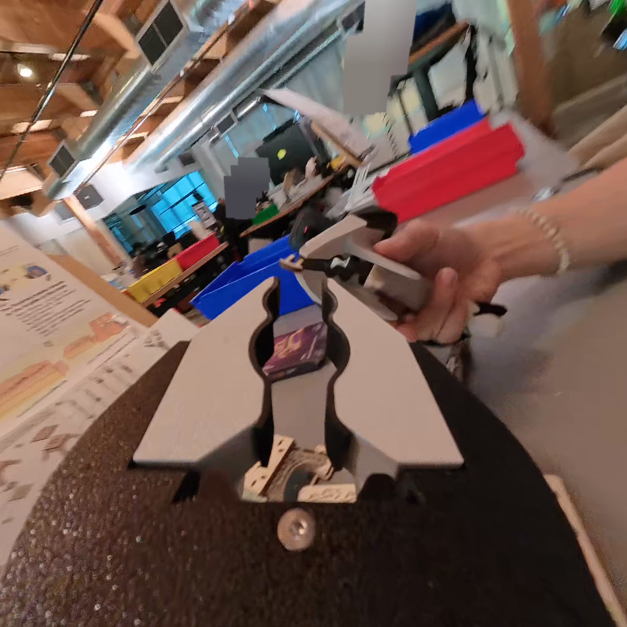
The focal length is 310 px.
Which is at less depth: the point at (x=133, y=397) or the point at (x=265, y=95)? The point at (x=133, y=397).
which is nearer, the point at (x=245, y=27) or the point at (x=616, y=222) The point at (x=616, y=222).
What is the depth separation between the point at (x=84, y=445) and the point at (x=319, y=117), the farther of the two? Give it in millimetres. 1079mm.
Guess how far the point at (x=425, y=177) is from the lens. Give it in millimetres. 676mm.
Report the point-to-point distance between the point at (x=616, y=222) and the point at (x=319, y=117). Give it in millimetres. 1120mm.
